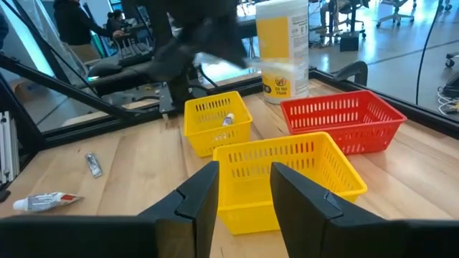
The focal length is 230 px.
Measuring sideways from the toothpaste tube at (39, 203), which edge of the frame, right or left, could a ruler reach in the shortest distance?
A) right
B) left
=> B) left
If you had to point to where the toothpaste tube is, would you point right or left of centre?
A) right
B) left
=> B) left
